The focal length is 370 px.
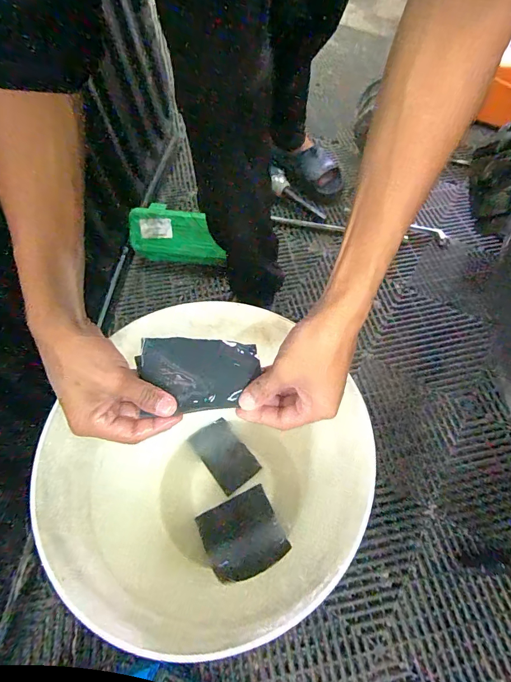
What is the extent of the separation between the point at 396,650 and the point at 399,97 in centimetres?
61.4

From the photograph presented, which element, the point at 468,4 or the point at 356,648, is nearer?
the point at 468,4

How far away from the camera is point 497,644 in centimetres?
47.7

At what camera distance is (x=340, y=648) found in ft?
1.595

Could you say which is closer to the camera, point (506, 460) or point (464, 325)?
point (506, 460)

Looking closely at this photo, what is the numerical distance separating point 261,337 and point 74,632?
468mm

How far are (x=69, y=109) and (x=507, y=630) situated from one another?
762 mm

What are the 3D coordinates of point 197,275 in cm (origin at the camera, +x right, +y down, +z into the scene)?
(-12.4, -14.3, 80.1)

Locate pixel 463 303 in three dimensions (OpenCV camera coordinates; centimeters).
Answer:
(40.6, -7.3, 70.7)

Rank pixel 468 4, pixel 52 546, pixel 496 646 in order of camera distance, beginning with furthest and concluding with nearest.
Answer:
pixel 496 646 → pixel 52 546 → pixel 468 4

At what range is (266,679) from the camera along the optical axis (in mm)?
476

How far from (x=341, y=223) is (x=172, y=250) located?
405 millimetres

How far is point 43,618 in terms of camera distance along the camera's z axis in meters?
0.513

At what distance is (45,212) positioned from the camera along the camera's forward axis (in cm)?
30.0

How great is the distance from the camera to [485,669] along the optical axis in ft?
1.531

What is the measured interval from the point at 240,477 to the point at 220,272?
428 millimetres

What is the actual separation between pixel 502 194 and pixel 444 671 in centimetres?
70.1

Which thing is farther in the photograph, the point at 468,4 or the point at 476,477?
the point at 476,477

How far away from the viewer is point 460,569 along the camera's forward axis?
0.521 m

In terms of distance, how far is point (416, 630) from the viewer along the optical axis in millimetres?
490

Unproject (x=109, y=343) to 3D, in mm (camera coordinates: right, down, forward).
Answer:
(-129, 2, 330)

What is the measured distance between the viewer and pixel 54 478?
0.357 m

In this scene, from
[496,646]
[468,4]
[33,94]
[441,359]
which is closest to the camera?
[468,4]
